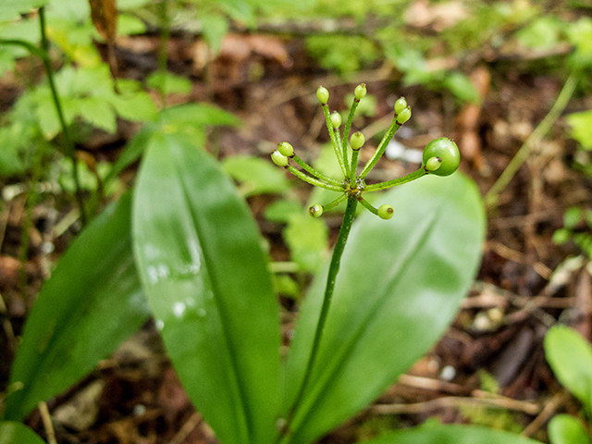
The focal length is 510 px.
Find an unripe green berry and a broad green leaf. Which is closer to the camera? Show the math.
Unripe green berry: pixel (442, 154), depth ~ 12.9 cm
Broad green leaf: pixel (80, 312), depth ~ 22.3 cm
Comparison: 12.9 < 22.3
Closer: unripe green berry
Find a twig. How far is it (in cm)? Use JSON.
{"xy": [455, 402], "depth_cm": 29.8}
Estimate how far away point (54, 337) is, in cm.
22.0
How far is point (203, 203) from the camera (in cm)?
22.7
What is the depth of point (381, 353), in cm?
22.0
